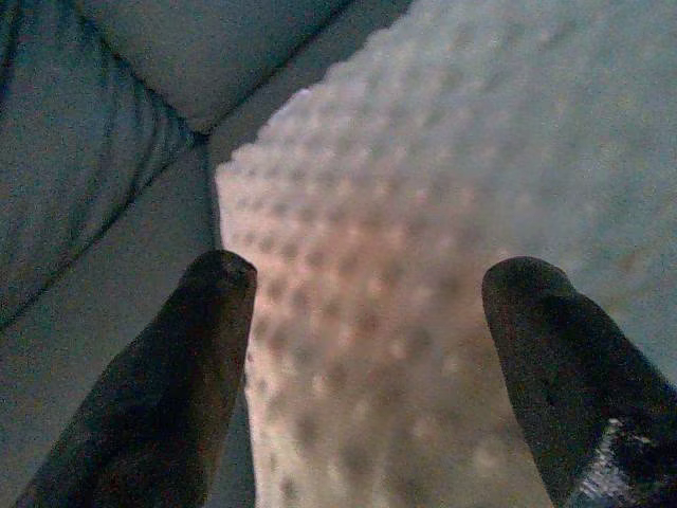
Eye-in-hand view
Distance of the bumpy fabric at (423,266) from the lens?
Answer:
124 mm
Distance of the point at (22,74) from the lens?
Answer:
369 mm
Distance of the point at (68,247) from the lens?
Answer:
423 mm
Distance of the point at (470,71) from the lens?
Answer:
145 mm
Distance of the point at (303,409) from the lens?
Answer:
124 mm
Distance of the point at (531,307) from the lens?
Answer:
82 mm
